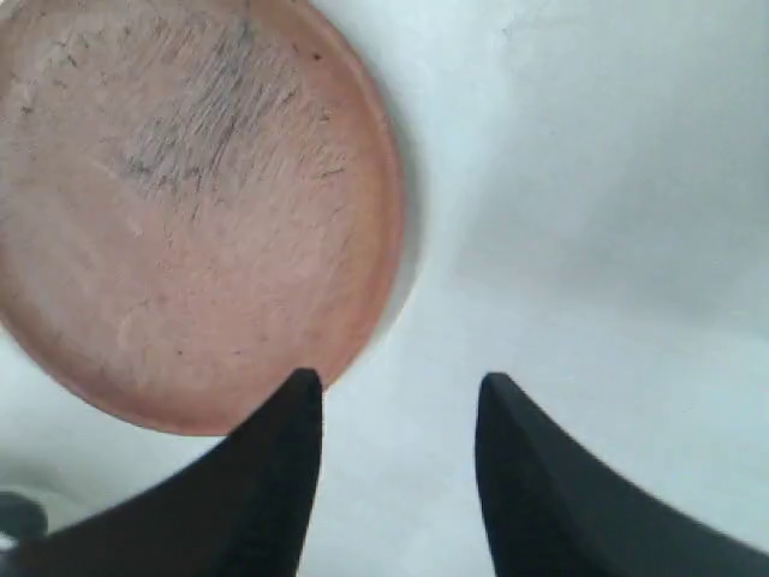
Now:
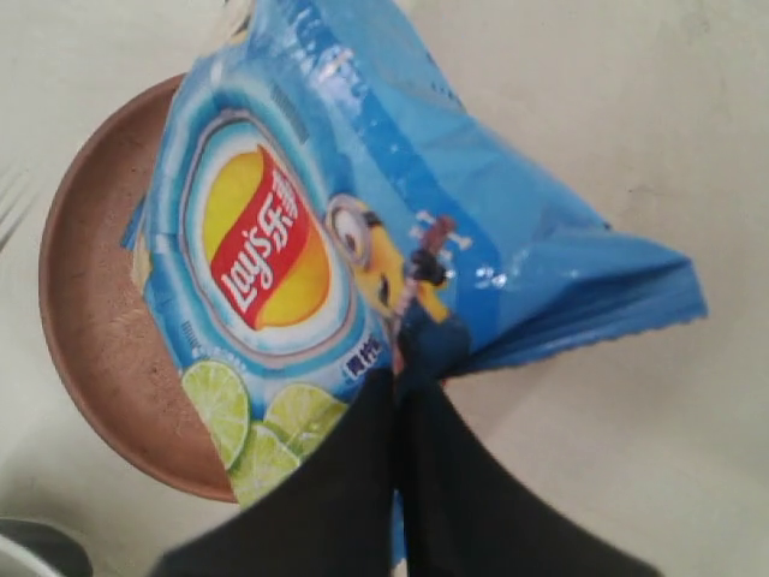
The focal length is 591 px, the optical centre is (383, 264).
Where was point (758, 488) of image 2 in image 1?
[692, 333]
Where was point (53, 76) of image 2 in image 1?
out of view
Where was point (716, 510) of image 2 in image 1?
[649, 364]
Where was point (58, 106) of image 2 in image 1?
out of view
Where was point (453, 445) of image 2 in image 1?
on the gripper
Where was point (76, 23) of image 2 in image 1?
out of view
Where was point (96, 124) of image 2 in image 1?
out of view
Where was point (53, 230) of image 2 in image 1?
out of view
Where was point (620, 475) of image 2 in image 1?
[541, 348]
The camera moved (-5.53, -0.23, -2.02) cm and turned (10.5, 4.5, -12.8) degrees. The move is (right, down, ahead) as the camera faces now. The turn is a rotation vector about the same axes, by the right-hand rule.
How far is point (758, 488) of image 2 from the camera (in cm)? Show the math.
Same point in image 1: (692, 333)
Lens distortion: small
Corrected for the turn = (692, 333) rotated by (-10.5, -4.5, 12.8) degrees = (614, 505)
Parallax in x = 614 - 758 = -144 px
Pixels from centre = 614 - 383 = 231 px
Depth = (focal length × move right - pixels from centre × move ahead) / parallax = (591 × (-5.53) - 231 × (-2.02)) / (-144) = (-3268.23 - (-466.62)) / (-144) = -2801.61 / (-144) = 19.5 cm
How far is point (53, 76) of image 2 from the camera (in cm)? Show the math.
Same point in image 1: out of view, so can't triangulate
Estimated depth ≈ 22.5 cm
